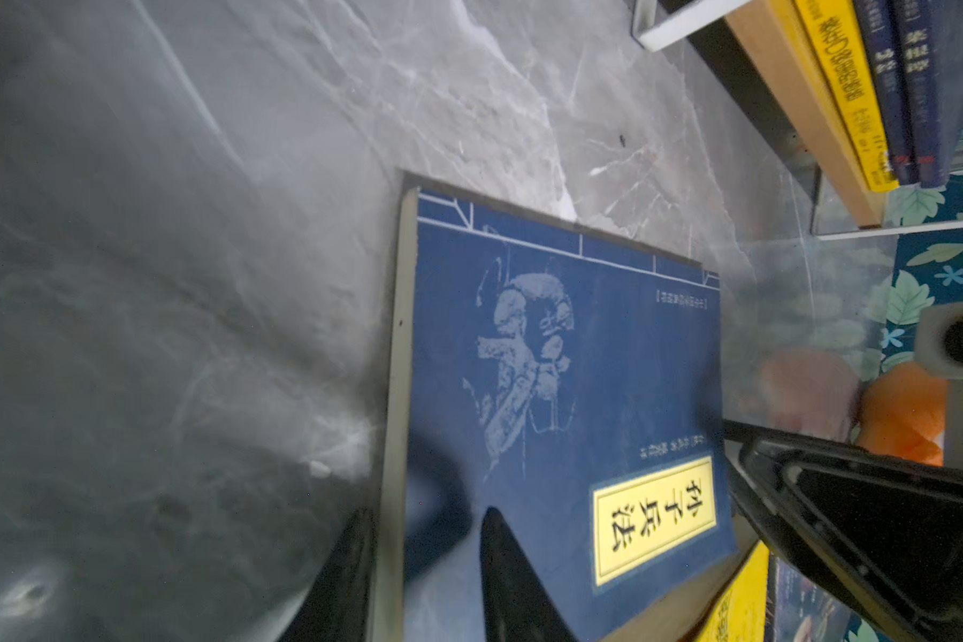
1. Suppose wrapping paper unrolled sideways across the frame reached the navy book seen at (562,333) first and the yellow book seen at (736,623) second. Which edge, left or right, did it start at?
left
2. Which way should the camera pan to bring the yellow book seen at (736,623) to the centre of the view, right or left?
right
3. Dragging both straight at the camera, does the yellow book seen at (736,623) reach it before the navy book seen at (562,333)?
no
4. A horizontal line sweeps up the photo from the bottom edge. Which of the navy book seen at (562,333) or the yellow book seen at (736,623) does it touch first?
the yellow book
